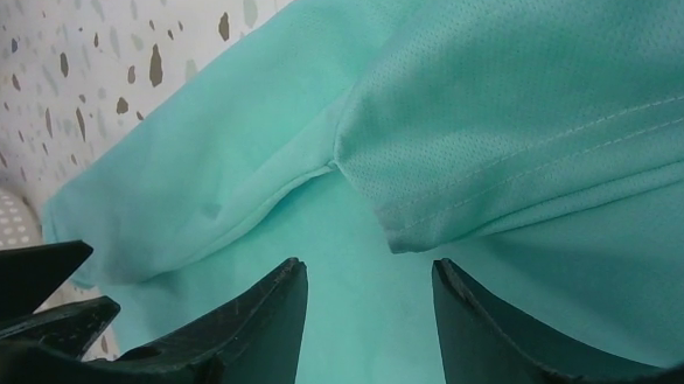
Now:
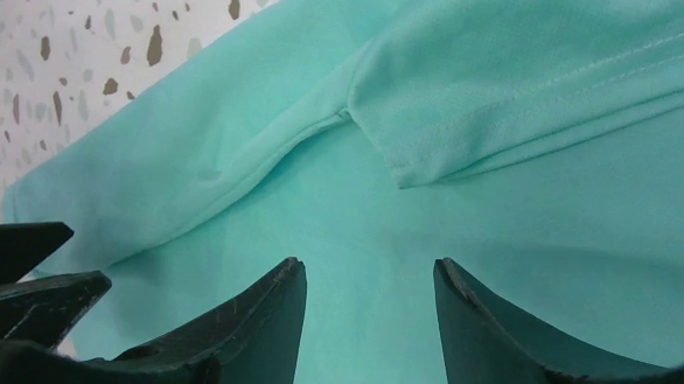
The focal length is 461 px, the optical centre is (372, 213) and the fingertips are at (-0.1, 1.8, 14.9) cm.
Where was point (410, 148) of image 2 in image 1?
[405, 208]
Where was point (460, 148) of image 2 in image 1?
[465, 209]
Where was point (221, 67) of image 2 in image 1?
[214, 94]
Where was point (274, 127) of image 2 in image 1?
[265, 172]
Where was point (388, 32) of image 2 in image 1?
[370, 77]
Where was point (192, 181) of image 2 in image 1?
[197, 212]
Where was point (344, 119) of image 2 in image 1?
[335, 170]
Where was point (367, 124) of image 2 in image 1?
[356, 179]
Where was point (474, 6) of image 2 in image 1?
[464, 51]
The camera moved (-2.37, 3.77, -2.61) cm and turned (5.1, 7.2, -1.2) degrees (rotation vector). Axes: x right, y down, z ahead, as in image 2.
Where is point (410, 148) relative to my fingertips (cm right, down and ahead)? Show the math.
Same point in image 1: (405, 208)
Lens distortion: small
Without the rotation = (405, 208) rotated by (-5.1, -7.2, 1.2) degrees = (347, 249)
Disparity in y = 249 - 148 = 101 px
Pixels from centre = 249 - 213 = 36 px
Depth = (focal length · move down - pixels from centre · move ahead) / disparity = (461 · 3.77 - 36 · (-2.61)) / 101 = (1737.97 - (-93.96)) / 101 = 1831.93 / 101 = 18.1 cm
Right of the camera = (x - centre x) · depth / focal length = (410 - 372) · 18.1 / 461 = 1.5 cm
Down from the camera = (y - centre y) · depth / focal length = (148 - 213) · 18.1 / 461 = -2.6 cm
Offset = (right, down, depth) - fingertips = (1.5, -2.6, 18.1) - (-0.1, 1.8, 14.9) = (1.6, -4.4, 3.2) cm
Between the fingers? no
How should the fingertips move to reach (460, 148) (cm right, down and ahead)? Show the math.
Same point in image 1: (465, 209)
Lens distortion: small
Without the rotation = (465, 209) rotated by (-5.1, -7.2, 1.2) degrees = (406, 251)
Disparity in y = 251 - 148 = 103 px
Pixels from centre = 251 - 213 = 38 px
Depth = (focal length · move down - pixels from centre · move ahead) / disparity = (461 · 3.77 - 38 · (-2.61)) / 103 = (1737.97 - (-99.18)) / 103 = 1837.15 / 103 = 17.8 cm
Right of the camera = (x - centre x) · depth / focal length = (460 - 372) · 17.8 / 461 = 3.4 cm
Down from the camera = (y - centre y) · depth / focal length = (148 - 213) · 17.8 / 461 = -2.5 cm
Offset = (right, down, depth) - fingertips = (3.4, -2.5, 17.8) - (-0.1, 1.8, 14.9) = (3.5, -4.3, 2.9) cm
Between the fingers? no
